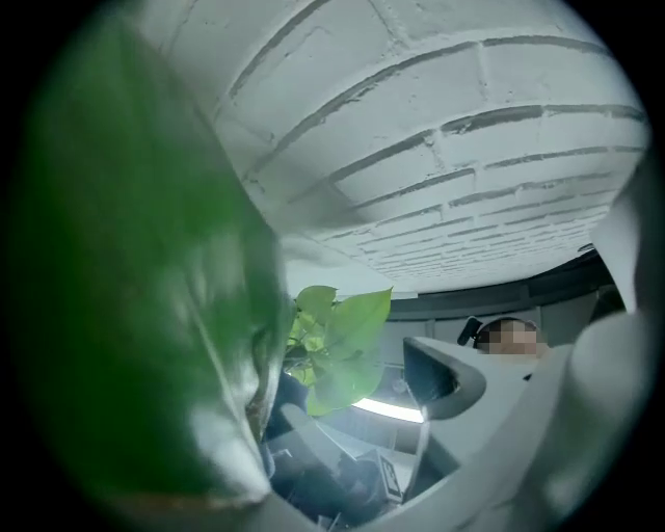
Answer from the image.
1. is pixel (424, 203) closer than 12 inches to the camera
yes
2. I need to know which is nearer the camera, pixel (389, 176) or pixel (372, 129).
pixel (372, 129)
3. Which one is farther, camera-wise: pixel (432, 212) or pixel (218, 144)?
pixel (432, 212)
4. Estimate depth: pixel (425, 245).
14.6 inches
